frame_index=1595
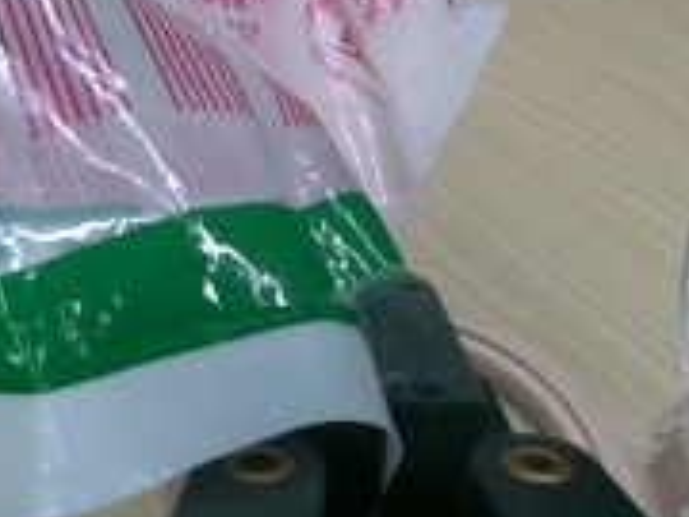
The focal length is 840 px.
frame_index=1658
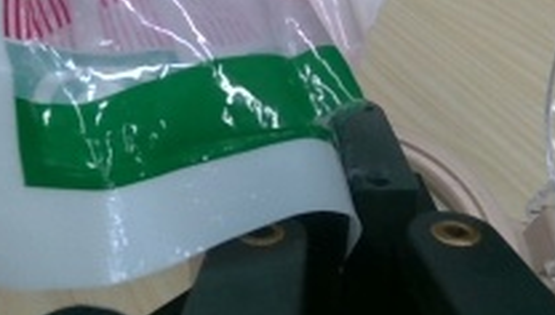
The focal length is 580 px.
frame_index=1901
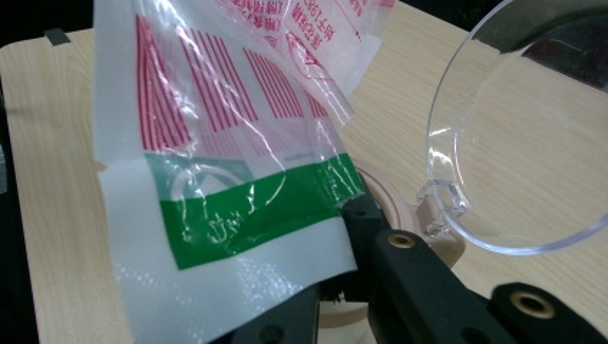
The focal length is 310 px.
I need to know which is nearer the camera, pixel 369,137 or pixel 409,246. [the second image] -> pixel 409,246
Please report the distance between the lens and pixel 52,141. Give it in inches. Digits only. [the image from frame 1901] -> 11.2
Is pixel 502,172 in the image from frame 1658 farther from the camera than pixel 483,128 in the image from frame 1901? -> Yes.
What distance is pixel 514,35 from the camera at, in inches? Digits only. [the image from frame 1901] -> 4.2
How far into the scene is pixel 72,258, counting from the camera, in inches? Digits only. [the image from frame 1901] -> 8.3
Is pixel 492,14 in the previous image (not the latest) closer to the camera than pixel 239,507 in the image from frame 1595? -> No.
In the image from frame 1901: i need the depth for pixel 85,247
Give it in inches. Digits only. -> 8.5
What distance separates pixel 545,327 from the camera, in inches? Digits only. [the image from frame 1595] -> 11.5
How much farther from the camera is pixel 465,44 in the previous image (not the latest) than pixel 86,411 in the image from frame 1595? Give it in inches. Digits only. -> 10.2
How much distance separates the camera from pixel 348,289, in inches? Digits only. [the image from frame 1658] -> 3.3
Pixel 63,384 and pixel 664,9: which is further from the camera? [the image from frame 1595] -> pixel 664,9
